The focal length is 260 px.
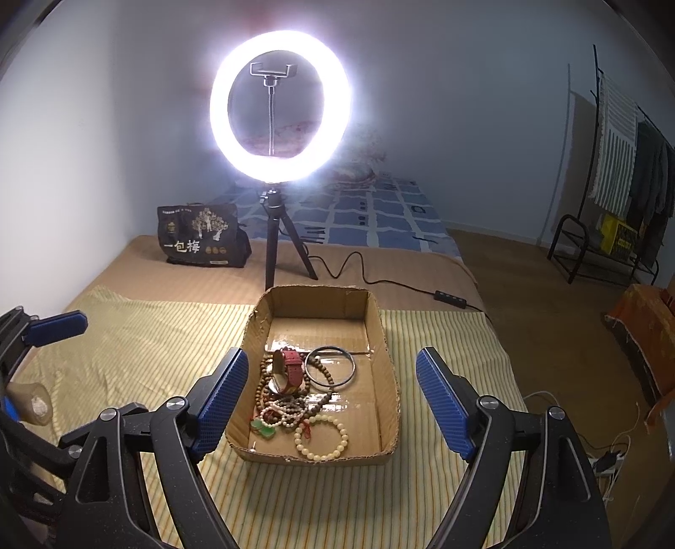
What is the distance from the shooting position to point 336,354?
0.368m

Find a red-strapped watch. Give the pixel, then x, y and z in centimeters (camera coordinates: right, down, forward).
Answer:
(290, 367), at (-4.7, 9.8, 28.0)

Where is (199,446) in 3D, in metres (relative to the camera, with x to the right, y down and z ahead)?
(-0.041, 0.052, 0.061)

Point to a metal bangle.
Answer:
(330, 371)

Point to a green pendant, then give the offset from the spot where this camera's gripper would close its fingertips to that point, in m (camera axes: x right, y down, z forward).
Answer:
(263,430), offset (-0.081, 0.138, 0.130)

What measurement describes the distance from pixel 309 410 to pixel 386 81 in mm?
1691

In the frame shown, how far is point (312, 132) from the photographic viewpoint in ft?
1.095

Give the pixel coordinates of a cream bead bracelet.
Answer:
(323,436)

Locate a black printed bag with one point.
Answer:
[202, 240]

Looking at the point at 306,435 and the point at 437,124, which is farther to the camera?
the point at 437,124

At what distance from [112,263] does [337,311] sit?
0.685m

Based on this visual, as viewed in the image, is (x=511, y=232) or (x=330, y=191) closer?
(x=330, y=191)

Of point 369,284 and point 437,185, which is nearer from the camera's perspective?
point 369,284

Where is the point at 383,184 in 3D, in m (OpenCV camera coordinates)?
(0.283, -0.528, 1.345)

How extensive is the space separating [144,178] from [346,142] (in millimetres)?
828

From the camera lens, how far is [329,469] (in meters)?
0.232

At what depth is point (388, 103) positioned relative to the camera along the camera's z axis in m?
1.296

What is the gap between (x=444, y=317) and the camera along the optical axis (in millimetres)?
441

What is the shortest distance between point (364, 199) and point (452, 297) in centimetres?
71.2

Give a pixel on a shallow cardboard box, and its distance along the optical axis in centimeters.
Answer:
(375,345), 35.1 centimeters

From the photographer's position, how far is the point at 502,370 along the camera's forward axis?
1.103 feet

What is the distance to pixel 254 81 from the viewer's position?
1.059 feet

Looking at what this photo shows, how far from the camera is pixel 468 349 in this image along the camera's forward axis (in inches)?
14.64
